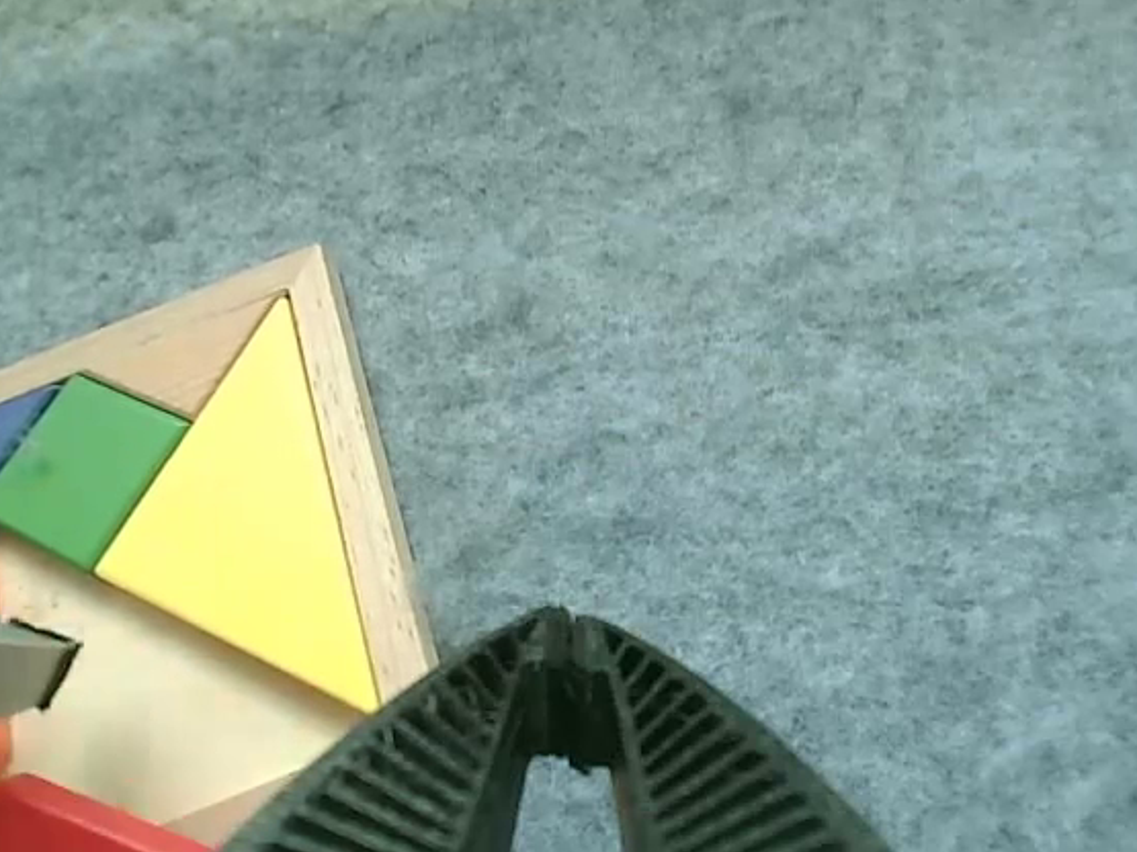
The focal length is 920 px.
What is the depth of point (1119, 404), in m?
0.170
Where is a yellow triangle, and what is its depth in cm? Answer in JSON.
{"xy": [232, 541], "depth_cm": 17.7}
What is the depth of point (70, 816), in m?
0.151
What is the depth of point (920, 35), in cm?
21.4
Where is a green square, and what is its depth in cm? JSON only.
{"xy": [68, 488], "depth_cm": 18.7}
